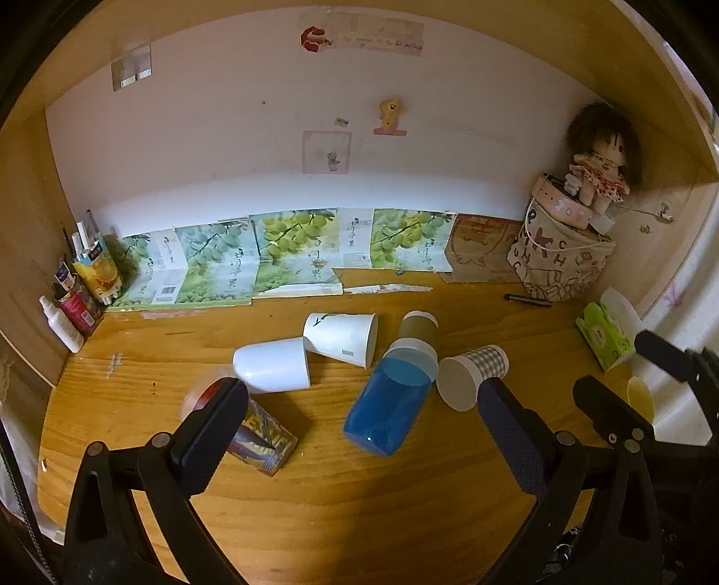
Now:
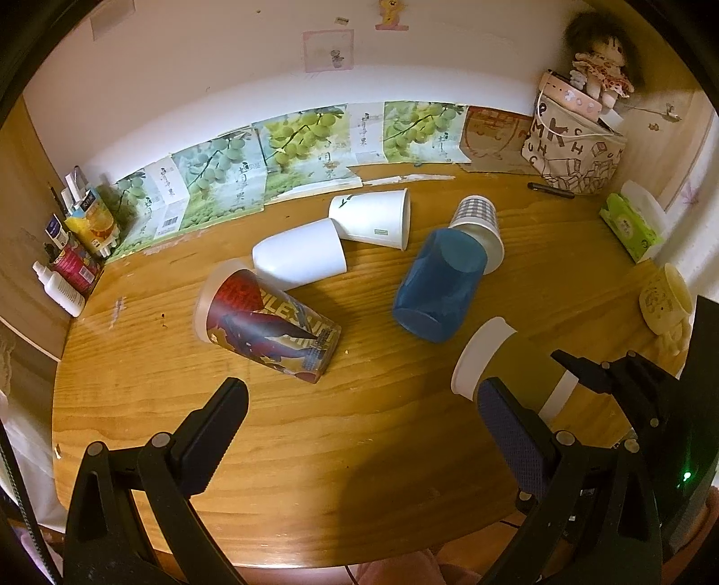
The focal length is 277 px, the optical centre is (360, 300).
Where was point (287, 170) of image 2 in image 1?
[278, 263]
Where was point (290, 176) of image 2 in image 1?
[280, 270]
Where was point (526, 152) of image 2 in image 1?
[511, 257]
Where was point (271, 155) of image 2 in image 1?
[265, 246]
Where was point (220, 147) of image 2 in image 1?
[219, 231]
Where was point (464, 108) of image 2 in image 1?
[452, 216]
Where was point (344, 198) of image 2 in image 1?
[319, 317]
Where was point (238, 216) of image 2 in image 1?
[228, 305]
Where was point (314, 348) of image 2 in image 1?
[272, 455]
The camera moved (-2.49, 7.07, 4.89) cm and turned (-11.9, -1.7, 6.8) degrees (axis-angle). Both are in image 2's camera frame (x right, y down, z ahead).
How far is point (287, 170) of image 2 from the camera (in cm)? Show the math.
Match in image 1: (278, 263)
Lens distortion: too large to triangulate
Depth by eye ~ 42.8 cm
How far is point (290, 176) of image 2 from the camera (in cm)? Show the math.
Match in image 1: (280, 270)
Lens distortion: too large to triangulate
Depth by eye ~ 41.9 cm
